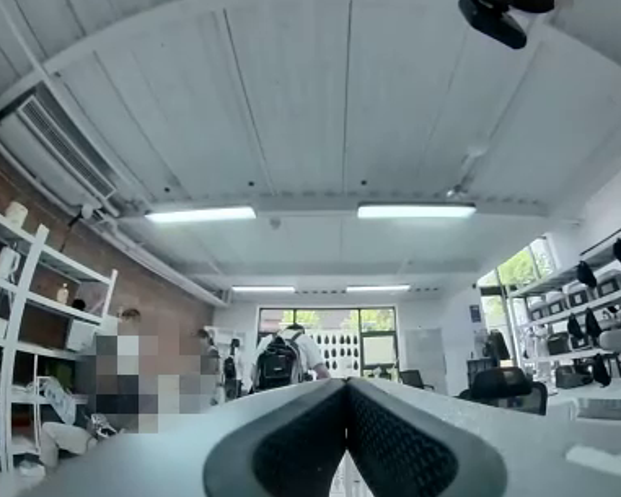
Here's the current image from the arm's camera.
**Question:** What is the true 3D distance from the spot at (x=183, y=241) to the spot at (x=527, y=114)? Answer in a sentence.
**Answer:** The direct distance between the spot at (x=183, y=241) and the spot at (x=527, y=114) works out to 4.69 metres.

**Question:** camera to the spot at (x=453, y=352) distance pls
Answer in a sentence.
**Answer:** The depth of the spot at (x=453, y=352) is 4.98 metres.

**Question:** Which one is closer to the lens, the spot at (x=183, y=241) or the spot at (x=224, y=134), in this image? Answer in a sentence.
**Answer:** Checking the spot at (x=183, y=241) against the spot at (x=224, y=134), the one with less depth is the spot at (x=224, y=134).

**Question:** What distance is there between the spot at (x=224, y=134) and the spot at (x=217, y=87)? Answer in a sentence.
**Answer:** The spot at (x=224, y=134) and the spot at (x=217, y=87) are 0.45 metres apart.

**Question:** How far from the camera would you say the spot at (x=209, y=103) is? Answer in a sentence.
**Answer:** In camera coordinates, the spot at (x=209, y=103) has a depth of 1.75 metres.

